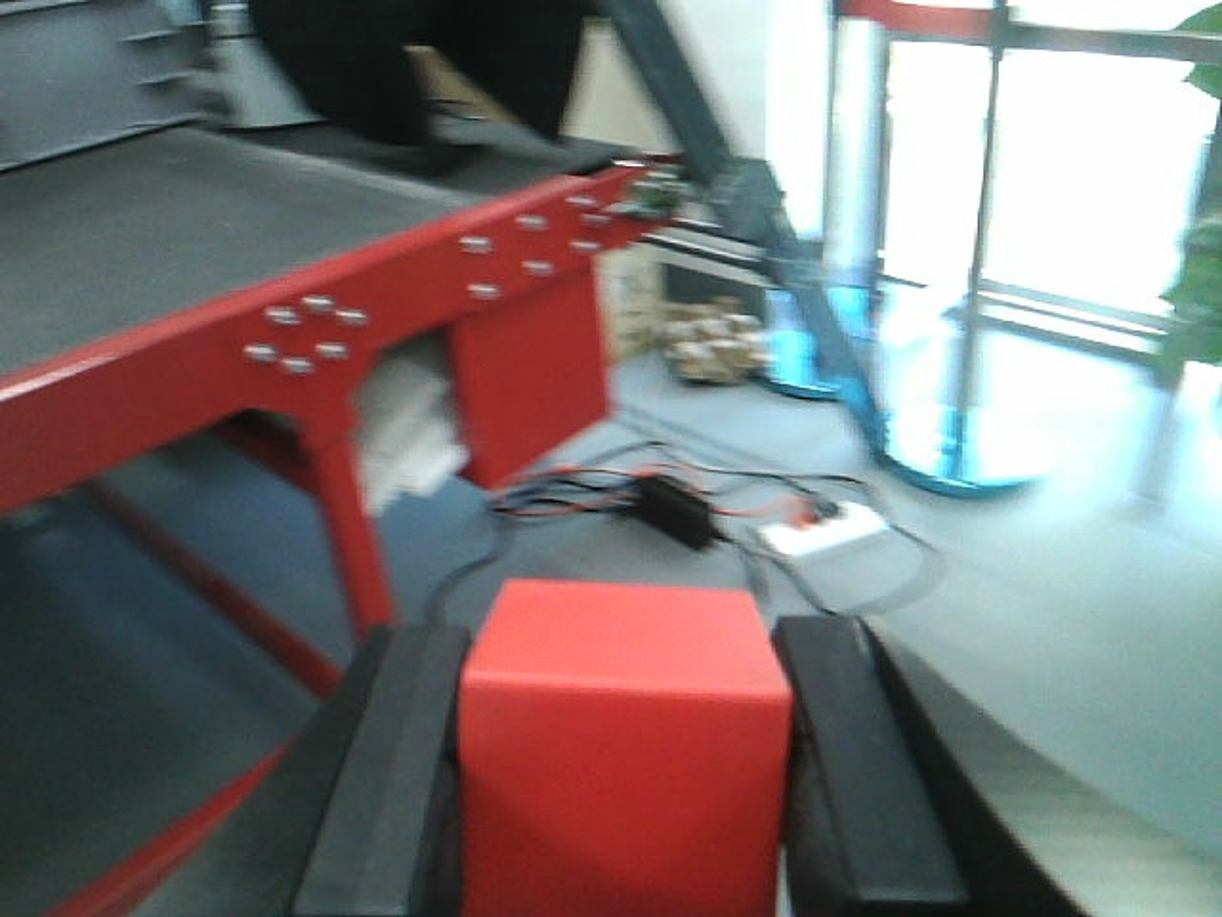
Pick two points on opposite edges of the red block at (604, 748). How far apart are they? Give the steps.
True size ≈ 3.3 cm
Edge pixels: (461, 748), (787, 748)
Size in the image = 787 - 461 = 326 px
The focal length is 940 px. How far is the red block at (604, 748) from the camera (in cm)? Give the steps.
Distance from the camera = focal length × true size / size in the image = 940 × 3.3 / 326 = 9.5 cm
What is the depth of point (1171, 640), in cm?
148.8
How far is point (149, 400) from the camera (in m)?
0.837
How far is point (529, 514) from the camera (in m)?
1.860
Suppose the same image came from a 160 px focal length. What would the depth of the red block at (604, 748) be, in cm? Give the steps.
Distance from the camera = focal length × true size / size in the image = 160 × 3.3 / 326 = 1.6 cm
